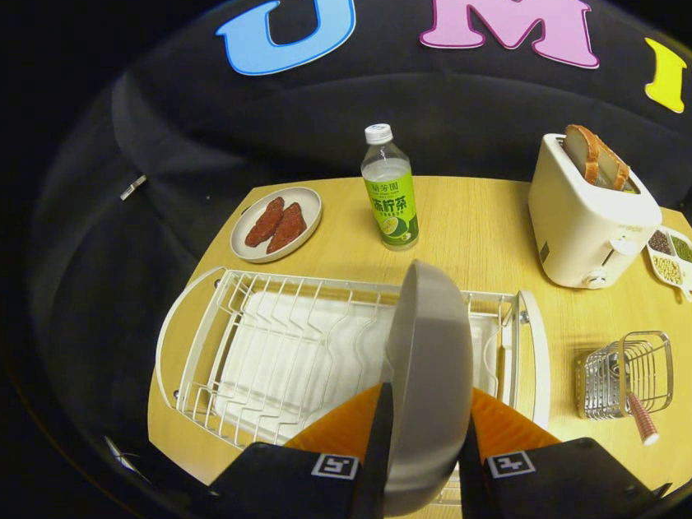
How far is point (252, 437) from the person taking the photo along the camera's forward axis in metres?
0.275

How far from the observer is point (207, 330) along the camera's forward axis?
331 millimetres

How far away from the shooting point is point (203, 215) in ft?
2.722

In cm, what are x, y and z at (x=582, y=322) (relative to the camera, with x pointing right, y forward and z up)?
(29.9, 23.8, -9.1)

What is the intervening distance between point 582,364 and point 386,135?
0.378m

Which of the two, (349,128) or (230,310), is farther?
(349,128)

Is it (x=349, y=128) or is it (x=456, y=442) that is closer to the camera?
(x=456, y=442)

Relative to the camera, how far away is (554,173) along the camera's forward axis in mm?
244

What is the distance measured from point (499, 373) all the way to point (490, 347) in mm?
36

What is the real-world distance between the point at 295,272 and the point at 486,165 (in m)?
0.467

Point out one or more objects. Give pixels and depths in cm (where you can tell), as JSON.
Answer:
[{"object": "plate", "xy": [429, 369]}, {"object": "tabletop", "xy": [482, 229], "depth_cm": 38.8}, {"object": "spoon", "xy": [640, 423]}, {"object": "bottle", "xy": [390, 190], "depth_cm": 30.9}, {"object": "wire basket", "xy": [626, 375]}, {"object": "dish rack", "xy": [252, 353], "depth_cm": 35.7}]

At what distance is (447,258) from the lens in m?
0.373

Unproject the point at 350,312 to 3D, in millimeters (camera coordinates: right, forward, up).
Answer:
(5, 348, -79)

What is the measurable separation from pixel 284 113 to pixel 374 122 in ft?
0.671

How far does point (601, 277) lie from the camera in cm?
21.9

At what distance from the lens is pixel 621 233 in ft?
0.540

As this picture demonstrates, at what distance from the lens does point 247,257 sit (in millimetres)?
481
